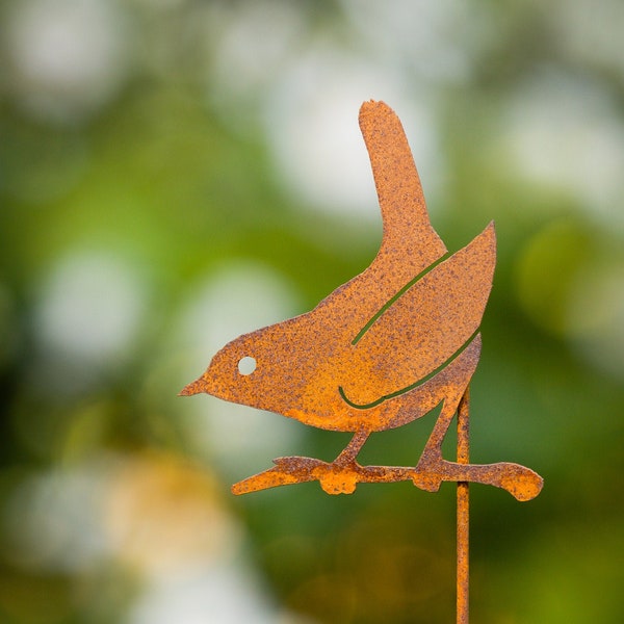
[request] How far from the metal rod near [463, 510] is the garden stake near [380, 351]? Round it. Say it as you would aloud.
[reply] seven centimetres
